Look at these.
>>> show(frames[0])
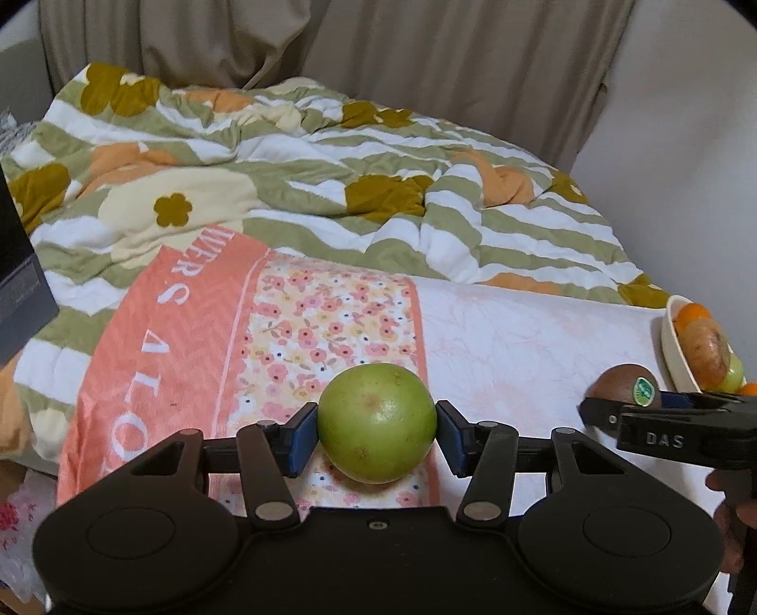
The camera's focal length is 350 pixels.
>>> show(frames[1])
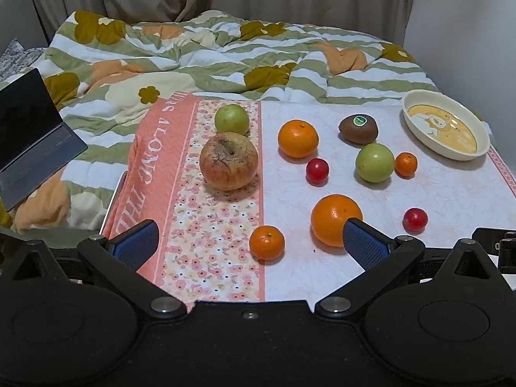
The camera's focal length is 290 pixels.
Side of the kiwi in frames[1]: right.
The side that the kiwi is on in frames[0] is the right.
